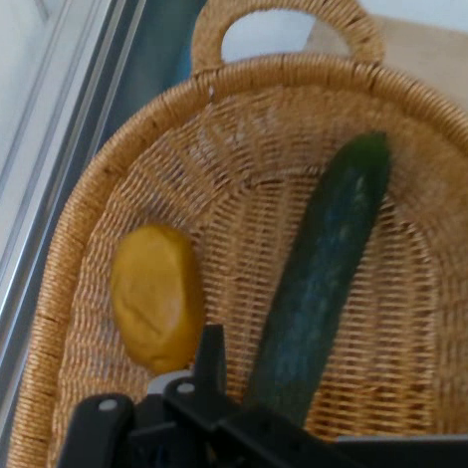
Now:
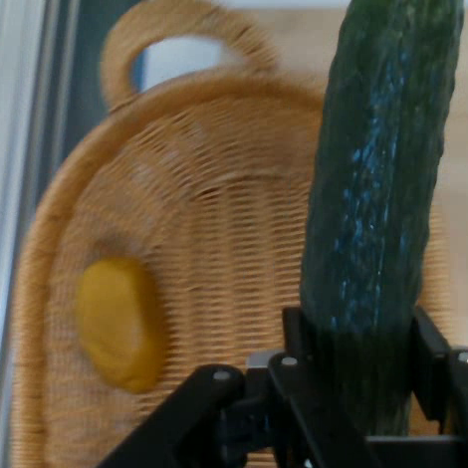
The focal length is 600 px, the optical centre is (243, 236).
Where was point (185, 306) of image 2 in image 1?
[224, 294]
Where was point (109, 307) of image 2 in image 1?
[150, 276]
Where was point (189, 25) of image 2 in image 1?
[305, 0]
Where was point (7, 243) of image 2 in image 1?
[38, 196]
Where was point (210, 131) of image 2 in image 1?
[287, 119]
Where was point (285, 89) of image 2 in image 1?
[385, 87]
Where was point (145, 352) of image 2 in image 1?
[179, 332]
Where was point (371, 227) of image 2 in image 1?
moved
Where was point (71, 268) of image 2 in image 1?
[112, 230]
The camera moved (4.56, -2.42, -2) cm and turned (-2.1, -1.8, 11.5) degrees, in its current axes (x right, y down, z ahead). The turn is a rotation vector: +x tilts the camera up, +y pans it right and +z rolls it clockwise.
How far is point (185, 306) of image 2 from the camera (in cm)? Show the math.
Match in image 1: (224, 294)
Lens distortion: small
Without the rotation = (224, 294) rotated by (2.1, 1.8, -11.5) degrees = (252, 273)
Disparity in x = 252 - 185 = 67 px
Pixels from centre = 252 - 243 = 9 px
Depth = (focal length × move right - pixels from centre × move ahead) / disparity = (600 × 4.56 - 9 × (-2)) / 67 = (2736 - (-18)) / 67 = 2754 / 67 = 41.1 cm
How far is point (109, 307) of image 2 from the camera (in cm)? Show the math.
Match in image 1: (150, 276)
Lens distortion: small
Without the rotation = (150, 276) rotated by (2.1, 1.8, -11.5) degrees = (177, 270)
Disparity in x = 177 - 109 = 68 px
Pixels from centre = 177 - 243 = -66 px
Depth = (focal length × move right - pixels from centre × move ahead) / disparity = (600 × 4.56 - (-66) × (-2)) / 68 = (2736 - 132) / 68 = 2604 / 68 = 38.3 cm
